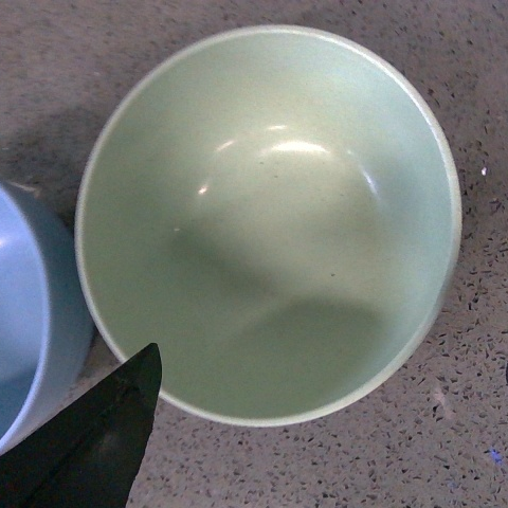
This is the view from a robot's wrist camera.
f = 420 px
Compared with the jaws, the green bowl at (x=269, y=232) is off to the left.
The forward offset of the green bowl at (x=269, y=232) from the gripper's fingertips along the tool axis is 8.8 centimetres.
